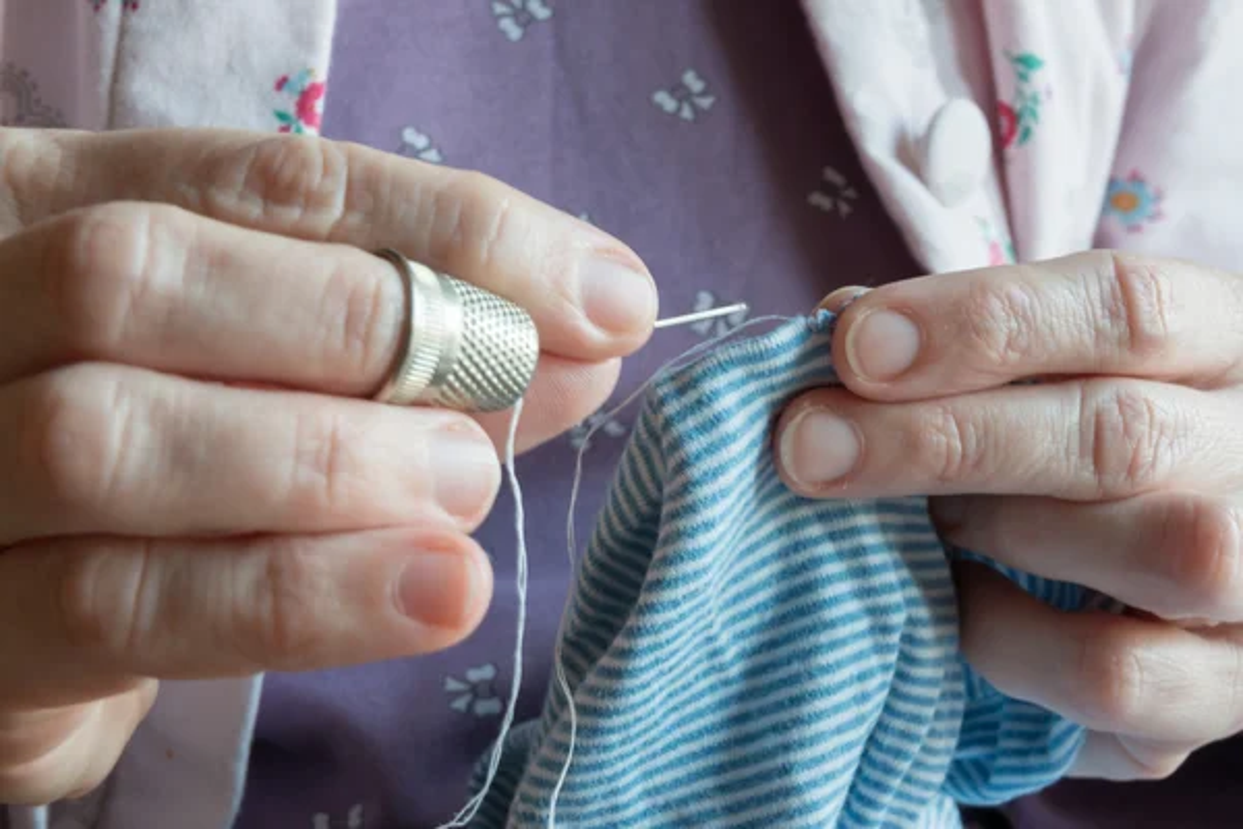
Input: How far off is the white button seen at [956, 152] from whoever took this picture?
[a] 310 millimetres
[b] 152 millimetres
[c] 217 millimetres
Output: [c] 217 millimetres
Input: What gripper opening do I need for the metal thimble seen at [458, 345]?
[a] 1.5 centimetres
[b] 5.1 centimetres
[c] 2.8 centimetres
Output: [a] 1.5 centimetres
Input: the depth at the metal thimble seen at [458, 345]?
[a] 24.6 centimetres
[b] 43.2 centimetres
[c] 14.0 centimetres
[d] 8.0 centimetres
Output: [c] 14.0 centimetres
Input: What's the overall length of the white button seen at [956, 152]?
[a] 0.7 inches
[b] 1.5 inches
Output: [a] 0.7 inches
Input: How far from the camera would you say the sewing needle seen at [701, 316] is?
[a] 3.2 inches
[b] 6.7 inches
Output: [b] 6.7 inches
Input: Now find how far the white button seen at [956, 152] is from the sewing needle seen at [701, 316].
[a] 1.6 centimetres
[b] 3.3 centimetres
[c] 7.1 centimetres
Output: [c] 7.1 centimetres
